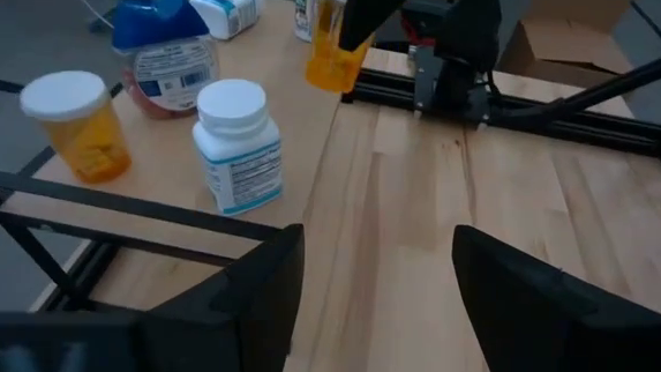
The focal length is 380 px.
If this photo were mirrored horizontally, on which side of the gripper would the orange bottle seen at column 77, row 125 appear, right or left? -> right
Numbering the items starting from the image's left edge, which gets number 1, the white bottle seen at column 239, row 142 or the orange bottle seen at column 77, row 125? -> the orange bottle
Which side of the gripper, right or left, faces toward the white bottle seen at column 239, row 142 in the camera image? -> left
